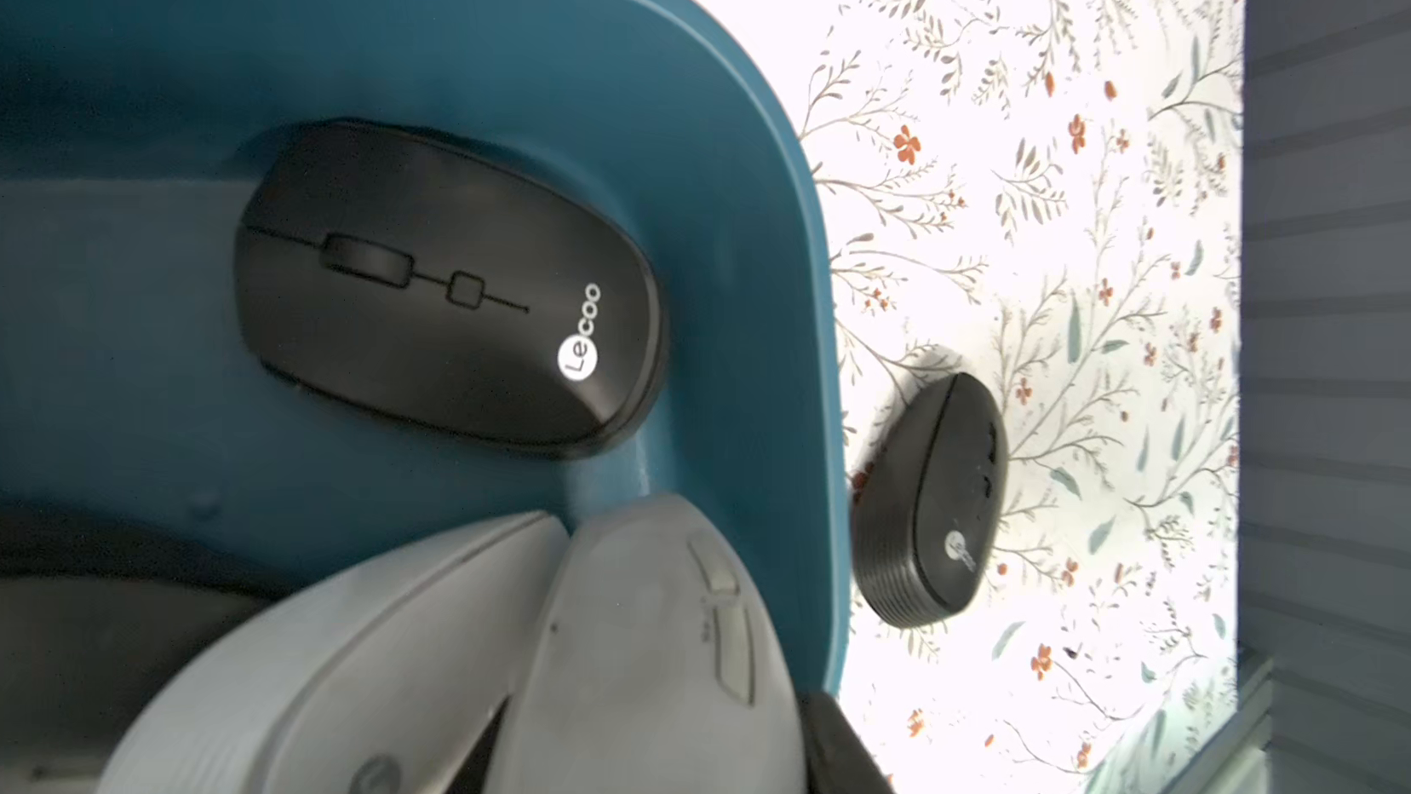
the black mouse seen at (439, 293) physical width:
0.052 meters.
